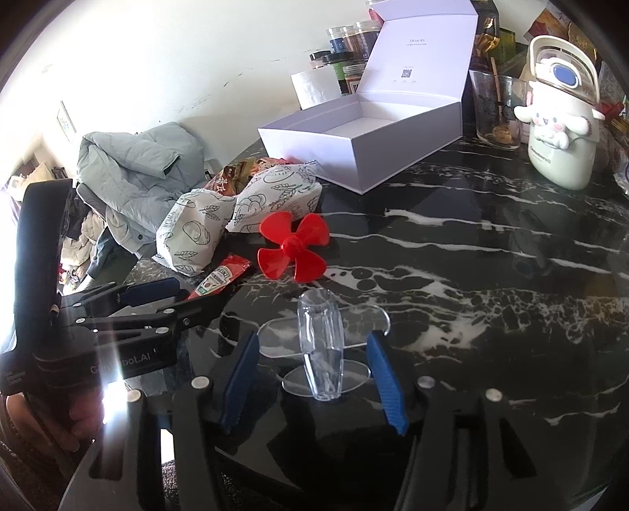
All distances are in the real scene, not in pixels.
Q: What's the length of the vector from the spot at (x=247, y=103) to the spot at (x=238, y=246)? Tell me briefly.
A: roughly 717 millimeters
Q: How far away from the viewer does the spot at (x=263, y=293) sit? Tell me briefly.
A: About 177 millimeters from the camera.
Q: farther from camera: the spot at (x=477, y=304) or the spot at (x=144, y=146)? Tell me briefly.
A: Probably the spot at (x=144, y=146).
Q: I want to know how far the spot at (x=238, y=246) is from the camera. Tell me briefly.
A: 227 millimeters, roughly.
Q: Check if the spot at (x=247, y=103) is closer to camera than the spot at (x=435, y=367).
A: No
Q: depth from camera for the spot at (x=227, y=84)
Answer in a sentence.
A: Its depth is about 609 millimeters.
